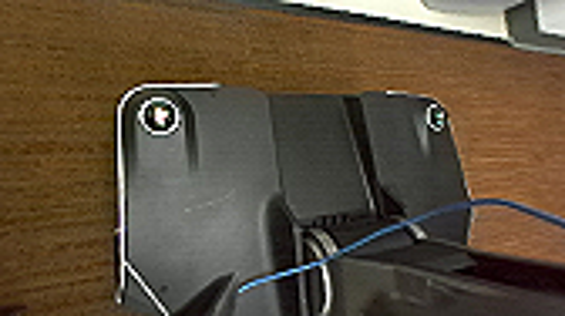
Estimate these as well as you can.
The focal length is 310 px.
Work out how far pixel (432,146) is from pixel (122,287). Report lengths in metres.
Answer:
0.590 metres
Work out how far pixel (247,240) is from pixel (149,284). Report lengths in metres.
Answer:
0.135 metres
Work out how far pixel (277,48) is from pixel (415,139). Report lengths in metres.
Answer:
0.370 metres
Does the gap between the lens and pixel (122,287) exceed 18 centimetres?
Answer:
Yes
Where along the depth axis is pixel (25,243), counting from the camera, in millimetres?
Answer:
529 millimetres
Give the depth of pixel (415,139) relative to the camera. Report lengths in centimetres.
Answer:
60.8 centimetres
